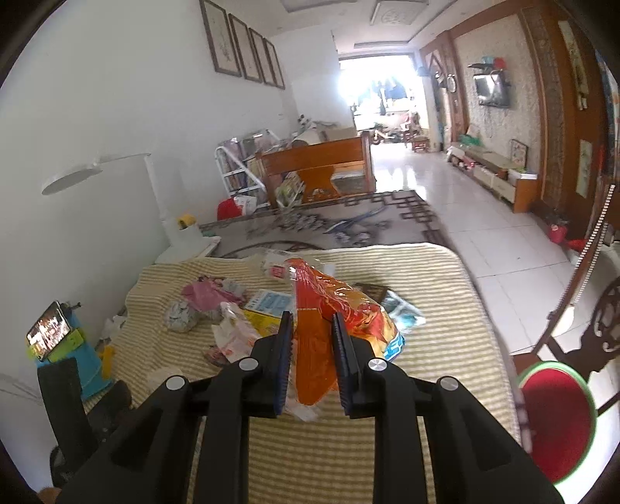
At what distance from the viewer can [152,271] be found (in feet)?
1.822

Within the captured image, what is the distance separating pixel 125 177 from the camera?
22.99 inches

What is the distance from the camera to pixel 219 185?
1.213 meters

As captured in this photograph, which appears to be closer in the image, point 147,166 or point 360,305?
point 360,305

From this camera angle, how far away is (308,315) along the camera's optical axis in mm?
118

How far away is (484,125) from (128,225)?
3973mm

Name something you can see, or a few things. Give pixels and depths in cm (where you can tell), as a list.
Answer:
- white lamp [97, 171]
- brown box [372, 289]: 36.7 cm
- orange snack bag [341, 306]: 12.6 cm
- red seat [554, 419]
- blue stand [89, 373]
- silvery blue wrapper [405, 312]: 30.9 cm

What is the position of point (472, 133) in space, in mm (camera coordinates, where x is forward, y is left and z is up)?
(2715, -2558, 2015)

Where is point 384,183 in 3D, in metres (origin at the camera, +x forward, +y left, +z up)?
(2.920, -0.962, 1.014)

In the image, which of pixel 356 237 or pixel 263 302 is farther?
pixel 356 237

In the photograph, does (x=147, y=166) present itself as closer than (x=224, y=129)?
Yes

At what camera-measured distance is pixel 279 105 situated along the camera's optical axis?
2394 millimetres

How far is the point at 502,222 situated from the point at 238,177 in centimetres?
226.7

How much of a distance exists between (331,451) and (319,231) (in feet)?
1.682

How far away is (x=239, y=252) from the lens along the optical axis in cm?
63.7

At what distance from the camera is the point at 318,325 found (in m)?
0.114

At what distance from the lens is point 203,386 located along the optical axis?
6.7 centimetres

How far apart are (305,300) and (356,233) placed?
1.567 feet
